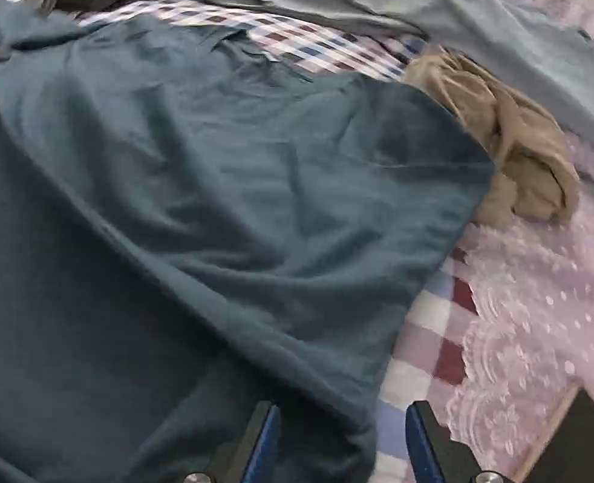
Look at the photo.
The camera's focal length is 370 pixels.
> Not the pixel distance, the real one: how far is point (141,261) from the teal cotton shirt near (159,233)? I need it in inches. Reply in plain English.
The Euclidean distance from point (141,261) to the teal cotton shirt near (159,233) measures 0.9 inches.
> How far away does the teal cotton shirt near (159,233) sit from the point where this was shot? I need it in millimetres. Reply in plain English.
Looking through the camera, the teal cotton shirt near (159,233) is about 185 millimetres away.
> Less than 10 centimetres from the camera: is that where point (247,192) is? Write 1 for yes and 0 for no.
0
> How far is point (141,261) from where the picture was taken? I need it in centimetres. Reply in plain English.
Point (141,261) appears at a camera distance of 16.5 centimetres.
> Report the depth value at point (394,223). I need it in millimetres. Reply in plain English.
Seen from the camera, point (394,223) lies at a depth of 216 millimetres.
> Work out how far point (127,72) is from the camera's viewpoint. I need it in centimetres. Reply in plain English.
Point (127,72) sits 31.3 centimetres from the camera.
